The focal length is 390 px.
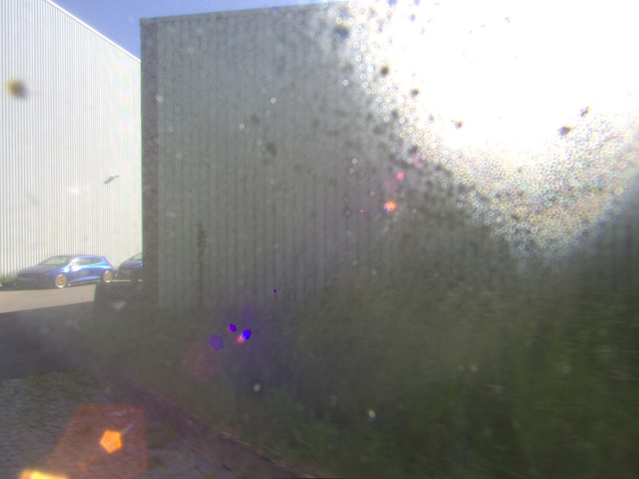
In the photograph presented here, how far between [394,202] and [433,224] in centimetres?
70

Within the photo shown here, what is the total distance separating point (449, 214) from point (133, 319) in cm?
545

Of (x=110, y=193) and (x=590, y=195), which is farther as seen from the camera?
(x=110, y=193)

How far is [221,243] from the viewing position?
7114 millimetres

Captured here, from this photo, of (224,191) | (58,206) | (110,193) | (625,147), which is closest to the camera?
(625,147)

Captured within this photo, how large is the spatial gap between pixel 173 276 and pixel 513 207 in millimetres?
5948

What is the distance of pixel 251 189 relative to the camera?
6989 mm

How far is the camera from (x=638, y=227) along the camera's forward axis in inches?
217

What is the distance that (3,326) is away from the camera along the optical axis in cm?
775

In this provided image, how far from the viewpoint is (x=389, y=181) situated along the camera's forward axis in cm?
634

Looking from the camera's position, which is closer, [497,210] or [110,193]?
[497,210]

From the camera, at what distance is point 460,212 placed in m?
6.10

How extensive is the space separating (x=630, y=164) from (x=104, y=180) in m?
26.4

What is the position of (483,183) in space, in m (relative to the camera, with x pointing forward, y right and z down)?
(6.01, 2.49, -0.82)

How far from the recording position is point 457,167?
20.1 ft

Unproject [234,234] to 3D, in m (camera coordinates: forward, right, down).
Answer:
(7.05, -1.54, -0.09)

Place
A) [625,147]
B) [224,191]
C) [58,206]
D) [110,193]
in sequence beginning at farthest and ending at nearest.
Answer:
1. [110,193]
2. [58,206]
3. [224,191]
4. [625,147]

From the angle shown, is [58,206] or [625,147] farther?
[58,206]

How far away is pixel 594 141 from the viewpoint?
563 centimetres

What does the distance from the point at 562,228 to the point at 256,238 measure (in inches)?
189

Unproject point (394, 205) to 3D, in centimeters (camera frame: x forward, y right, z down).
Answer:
(637, 121, -52)

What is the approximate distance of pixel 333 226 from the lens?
6.57 meters

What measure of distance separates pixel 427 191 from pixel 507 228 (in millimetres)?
1283
